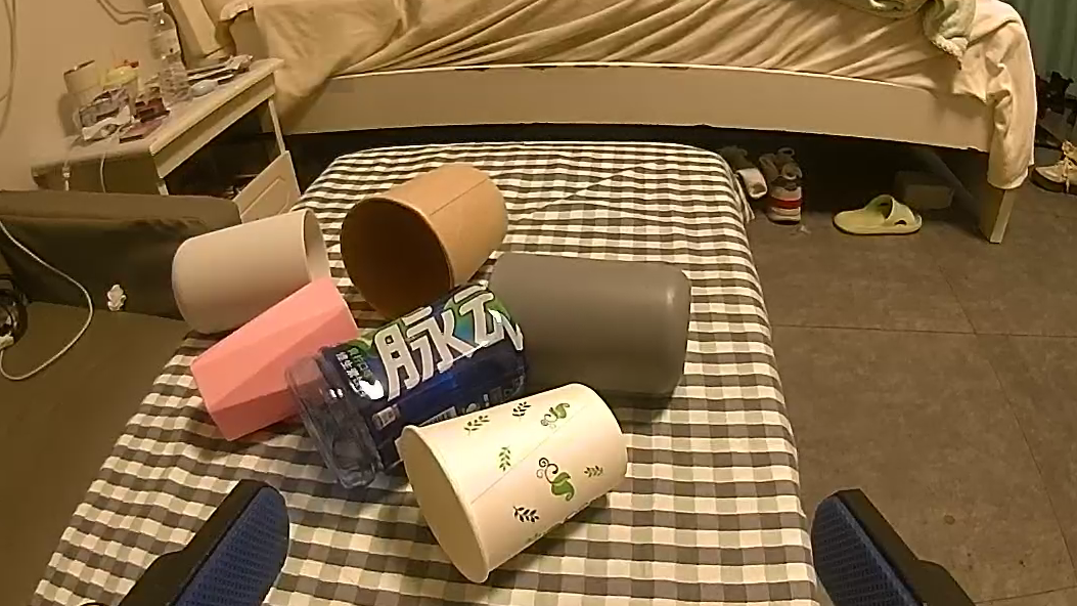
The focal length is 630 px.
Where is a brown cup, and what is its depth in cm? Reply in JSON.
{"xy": [442, 212], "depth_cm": 36.6}
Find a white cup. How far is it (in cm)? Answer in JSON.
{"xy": [499, 475], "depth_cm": 23.3}
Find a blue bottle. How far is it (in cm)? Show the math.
Position in the image: (448, 359)
Opposite edges: (311, 436), (510, 319)
Apparent span = √((510 − 311)² + (436 − 319)²) = 231 px
True span ≈ 11.0 cm
Distance from the camera = focal length × true span / apparent span = 630 × 11.0 / 231 = 30.0 cm
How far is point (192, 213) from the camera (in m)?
0.721
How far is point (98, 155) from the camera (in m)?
0.888
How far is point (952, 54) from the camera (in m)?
1.075
